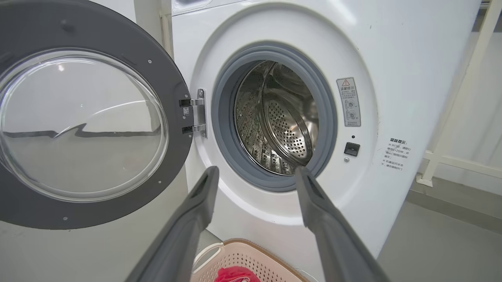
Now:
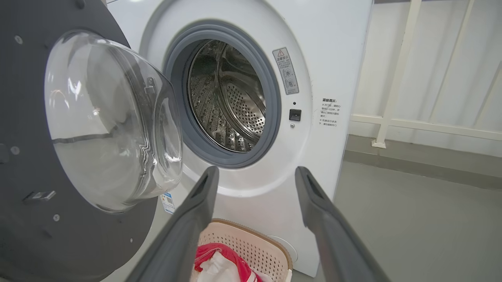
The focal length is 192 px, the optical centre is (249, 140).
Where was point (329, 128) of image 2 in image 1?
[393, 170]
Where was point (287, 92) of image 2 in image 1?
[346, 124]
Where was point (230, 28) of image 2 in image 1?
[293, 52]
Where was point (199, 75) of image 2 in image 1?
[245, 90]
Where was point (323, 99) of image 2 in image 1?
[391, 139]
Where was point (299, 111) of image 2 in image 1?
[357, 146]
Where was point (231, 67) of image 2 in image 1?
[278, 84]
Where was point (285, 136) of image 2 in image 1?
[335, 169]
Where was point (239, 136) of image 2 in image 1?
[274, 154]
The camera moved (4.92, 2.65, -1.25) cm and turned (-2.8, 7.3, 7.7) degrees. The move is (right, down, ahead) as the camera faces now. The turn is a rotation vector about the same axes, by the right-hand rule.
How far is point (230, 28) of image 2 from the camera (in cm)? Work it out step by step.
Match in image 1: (293, 52)
Lens distortion: small
Without the rotation = (293, 52) rotated by (2.8, -7.3, -7.7) degrees = (256, 38)
Disparity in x = 256 - 230 = 26 px
Pixels from centre = 256 - 249 = 7 px
Depth = (focal length · move right - pixels from centre · move ahead) / disparity = (192 · 4.92 - 7 · (-1.25)) / 26 = (944.64 - (-8.75)) / 26 = 953.39 / 26 = 36.7 cm
